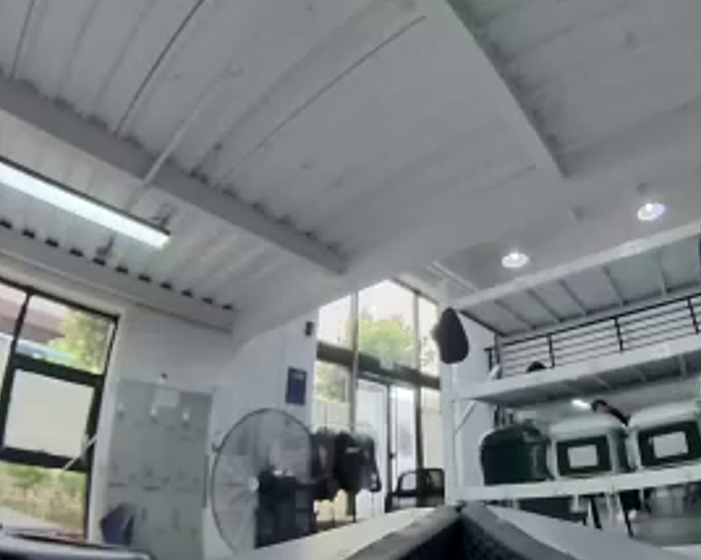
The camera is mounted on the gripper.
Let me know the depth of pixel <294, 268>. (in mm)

3625 millimeters

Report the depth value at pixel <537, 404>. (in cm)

179.9 centimeters

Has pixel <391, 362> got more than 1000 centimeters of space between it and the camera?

no

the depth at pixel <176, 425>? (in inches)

135.3 inches

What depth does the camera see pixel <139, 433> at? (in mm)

3214 millimeters

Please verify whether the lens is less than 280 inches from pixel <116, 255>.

yes

